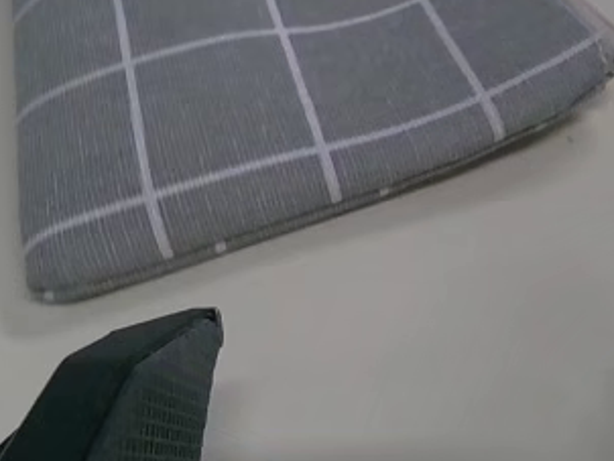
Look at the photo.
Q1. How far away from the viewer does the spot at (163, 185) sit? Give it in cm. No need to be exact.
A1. 16 cm.

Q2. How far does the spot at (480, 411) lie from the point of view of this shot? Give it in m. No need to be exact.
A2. 0.12 m.

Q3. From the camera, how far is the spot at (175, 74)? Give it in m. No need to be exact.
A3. 0.18 m.

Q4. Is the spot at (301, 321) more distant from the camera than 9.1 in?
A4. No.

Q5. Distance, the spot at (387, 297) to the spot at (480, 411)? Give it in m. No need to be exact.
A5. 0.03 m.

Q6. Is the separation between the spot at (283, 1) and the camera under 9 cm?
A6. No.

